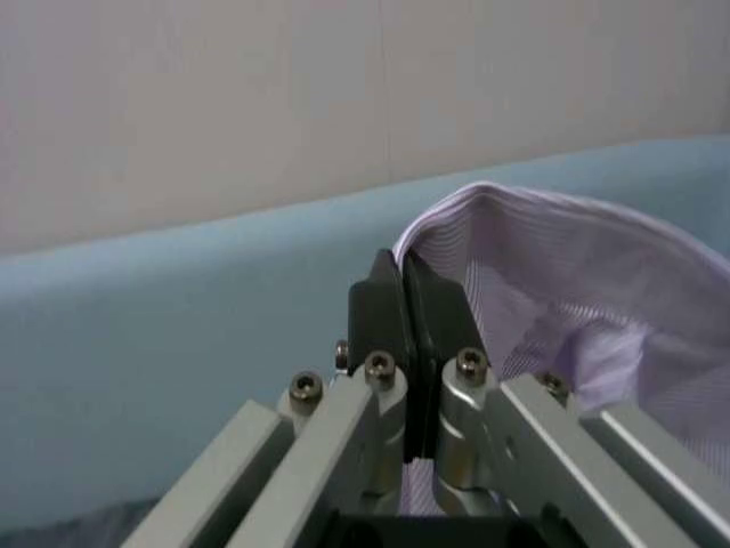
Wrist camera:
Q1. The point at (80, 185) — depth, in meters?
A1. Its depth is about 0.650 m.

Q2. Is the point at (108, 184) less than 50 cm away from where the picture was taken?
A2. nope

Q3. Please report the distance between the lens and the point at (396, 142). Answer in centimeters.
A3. It's roughly 70.3 cm from the lens.

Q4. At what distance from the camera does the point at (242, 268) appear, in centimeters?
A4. Its depth is about 61.3 cm.

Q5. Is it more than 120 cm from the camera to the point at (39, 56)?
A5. nope

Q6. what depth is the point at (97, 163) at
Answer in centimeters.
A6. Maybe 64.3 cm.

